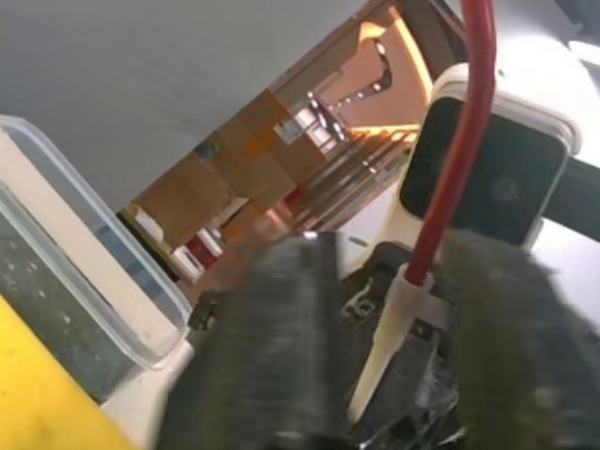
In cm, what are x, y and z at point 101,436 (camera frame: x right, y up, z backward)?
(-11.3, -12.1, -38.0)

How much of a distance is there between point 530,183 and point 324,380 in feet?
0.444

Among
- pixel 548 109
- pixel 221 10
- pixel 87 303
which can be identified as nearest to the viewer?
pixel 548 109

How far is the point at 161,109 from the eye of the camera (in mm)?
982

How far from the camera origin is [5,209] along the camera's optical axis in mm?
401

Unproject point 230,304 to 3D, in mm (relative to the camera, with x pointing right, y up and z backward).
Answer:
(-8, -9, -76)

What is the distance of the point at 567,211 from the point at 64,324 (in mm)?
323

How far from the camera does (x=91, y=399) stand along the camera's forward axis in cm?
39.6

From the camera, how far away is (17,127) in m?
0.516

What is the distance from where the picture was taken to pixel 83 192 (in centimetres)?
53.7

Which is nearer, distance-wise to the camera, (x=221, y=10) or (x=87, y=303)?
(x=87, y=303)

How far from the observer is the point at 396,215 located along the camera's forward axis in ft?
0.630

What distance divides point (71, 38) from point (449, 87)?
0.735 meters

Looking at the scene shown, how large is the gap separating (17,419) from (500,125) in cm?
27.4

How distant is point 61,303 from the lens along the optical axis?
16.08 inches

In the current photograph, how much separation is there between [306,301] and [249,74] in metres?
1.000

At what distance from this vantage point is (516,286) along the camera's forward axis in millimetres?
74

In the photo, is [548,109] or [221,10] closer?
[548,109]

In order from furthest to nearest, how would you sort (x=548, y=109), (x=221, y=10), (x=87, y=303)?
(x=221, y=10) > (x=87, y=303) > (x=548, y=109)

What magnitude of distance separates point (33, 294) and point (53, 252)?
3.0cm

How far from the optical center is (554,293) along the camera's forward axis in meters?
0.075

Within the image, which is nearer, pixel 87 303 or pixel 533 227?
pixel 533 227

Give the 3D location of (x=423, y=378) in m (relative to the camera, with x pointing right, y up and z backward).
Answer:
(0.033, -0.041, -0.172)
